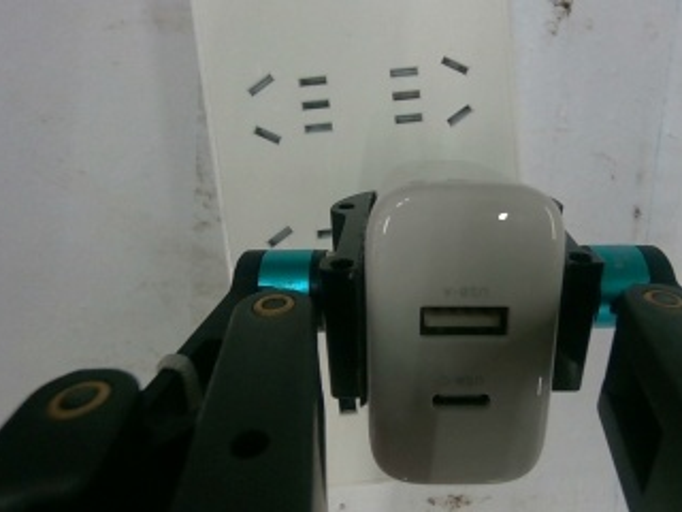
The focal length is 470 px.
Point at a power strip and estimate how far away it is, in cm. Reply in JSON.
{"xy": [352, 97], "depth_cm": 12.8}
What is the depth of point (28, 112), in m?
0.154
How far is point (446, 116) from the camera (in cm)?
12.9
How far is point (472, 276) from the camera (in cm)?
8.0
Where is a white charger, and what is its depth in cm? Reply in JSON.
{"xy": [463, 329], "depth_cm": 8.2}
